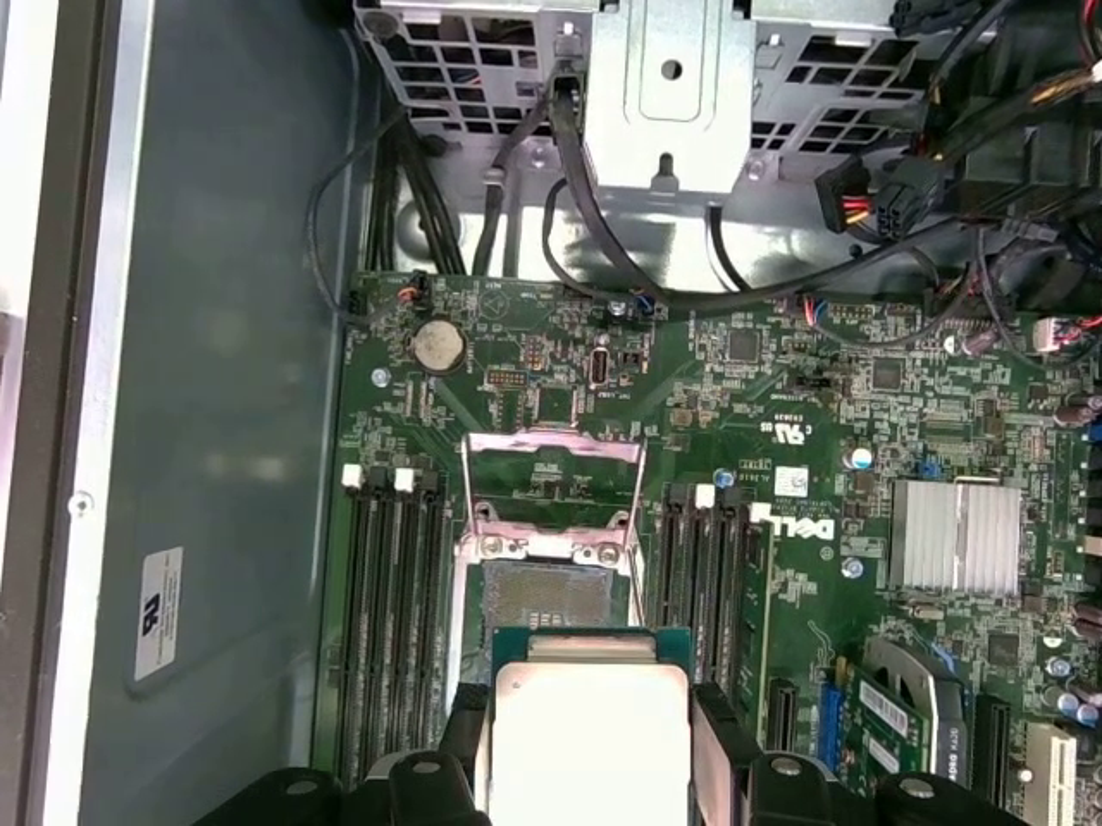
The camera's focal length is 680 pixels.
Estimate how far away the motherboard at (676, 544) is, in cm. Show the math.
Actual size ~ 30.1 cm
Opposite edges: (330, 524), (1082, 569)
Size in pixels = sqrt((1082 - 330)**2 + (569 - 524)**2) = 753 px
Depth = focal length * actual size / size in pixels = 680 * 30.1 / 753 = 27.2 cm
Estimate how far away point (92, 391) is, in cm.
13.0
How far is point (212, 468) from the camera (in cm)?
18.7
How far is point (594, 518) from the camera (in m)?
0.274
